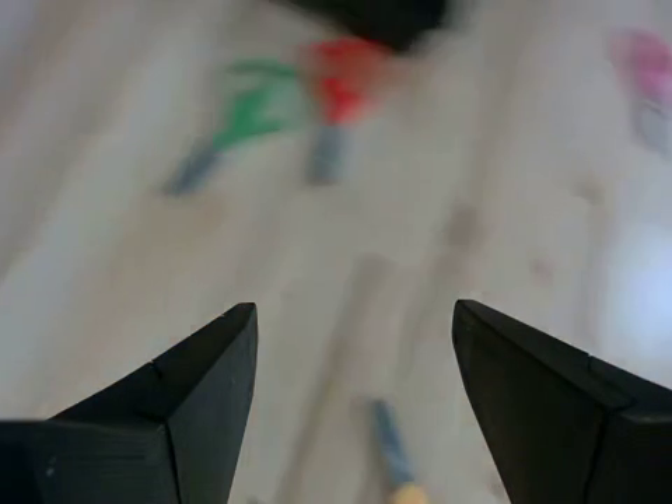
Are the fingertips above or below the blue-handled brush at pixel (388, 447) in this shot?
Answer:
above
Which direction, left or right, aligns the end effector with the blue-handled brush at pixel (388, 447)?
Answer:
right
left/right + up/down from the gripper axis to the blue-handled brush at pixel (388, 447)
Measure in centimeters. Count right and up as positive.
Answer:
[2.7, -14.3]
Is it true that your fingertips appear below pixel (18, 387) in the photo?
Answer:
no
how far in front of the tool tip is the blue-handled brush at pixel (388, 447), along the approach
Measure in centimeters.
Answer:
10.8
